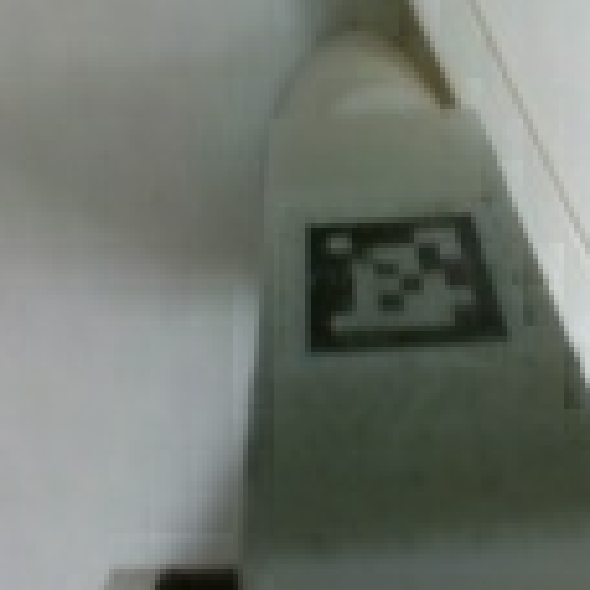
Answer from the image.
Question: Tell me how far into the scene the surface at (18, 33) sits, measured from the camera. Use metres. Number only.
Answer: 0.140

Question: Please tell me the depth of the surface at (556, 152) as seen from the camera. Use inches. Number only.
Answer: 4.8

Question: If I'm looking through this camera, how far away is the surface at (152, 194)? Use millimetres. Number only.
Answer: 146

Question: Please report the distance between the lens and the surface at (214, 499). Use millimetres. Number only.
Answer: 157

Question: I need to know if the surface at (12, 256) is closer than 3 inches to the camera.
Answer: no

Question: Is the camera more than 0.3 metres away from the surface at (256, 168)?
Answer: no

